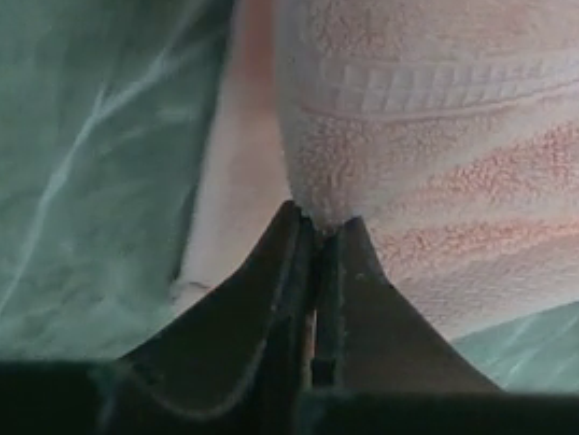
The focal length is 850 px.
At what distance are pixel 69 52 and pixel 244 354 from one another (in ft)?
0.305

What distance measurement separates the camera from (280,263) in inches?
4.46

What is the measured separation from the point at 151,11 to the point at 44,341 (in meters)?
0.098

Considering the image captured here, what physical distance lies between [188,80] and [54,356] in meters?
0.091

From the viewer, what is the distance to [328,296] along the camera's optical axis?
0.347 feet

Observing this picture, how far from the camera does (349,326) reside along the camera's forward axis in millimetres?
92

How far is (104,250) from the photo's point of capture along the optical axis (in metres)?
0.202

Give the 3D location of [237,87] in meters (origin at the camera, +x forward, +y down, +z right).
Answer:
(0.179, -0.028, -0.011)

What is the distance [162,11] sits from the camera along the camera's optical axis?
15.8cm

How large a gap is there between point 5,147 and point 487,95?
0.321 feet

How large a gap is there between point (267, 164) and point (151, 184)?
28mm

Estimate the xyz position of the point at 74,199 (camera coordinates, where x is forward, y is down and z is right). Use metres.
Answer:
(0.186, -0.004, -0.046)

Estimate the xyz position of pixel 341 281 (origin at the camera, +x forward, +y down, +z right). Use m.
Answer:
(0.106, 0.008, 0.007)

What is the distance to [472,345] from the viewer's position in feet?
1.036

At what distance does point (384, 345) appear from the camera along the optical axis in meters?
0.086

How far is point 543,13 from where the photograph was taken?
16.8cm

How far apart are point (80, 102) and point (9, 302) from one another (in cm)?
5.9

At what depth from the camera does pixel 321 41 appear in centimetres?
15.1
